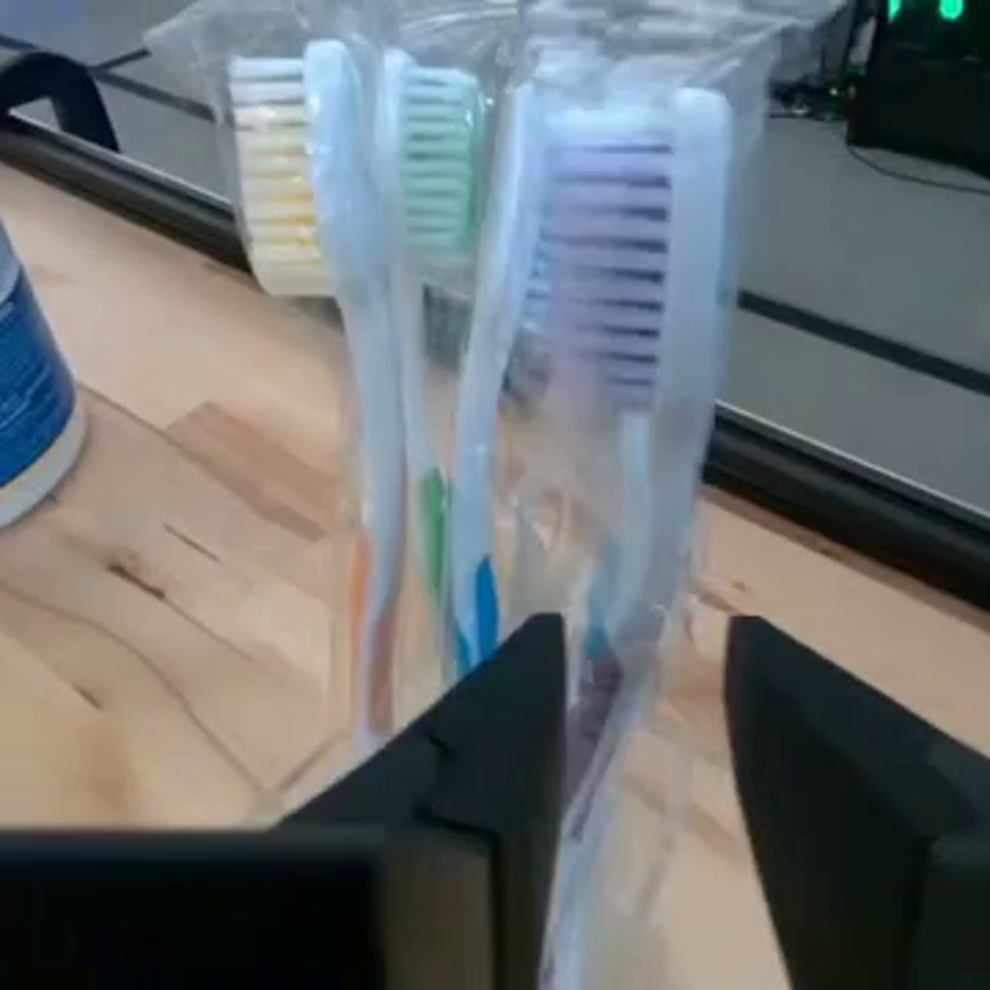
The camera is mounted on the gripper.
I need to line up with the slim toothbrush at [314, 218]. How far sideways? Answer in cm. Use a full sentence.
Lining my fingers up with the slim toothbrush at [314, 218] takes a sideways move of 4.1 cm to the left.
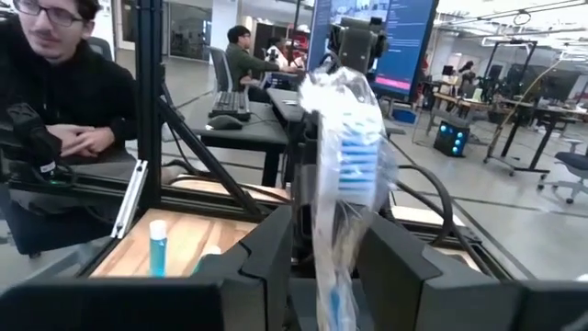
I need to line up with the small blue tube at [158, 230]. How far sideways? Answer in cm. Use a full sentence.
Lining my fingers up with the small blue tube at [158, 230] takes a sideways move of 20.8 cm to the left.
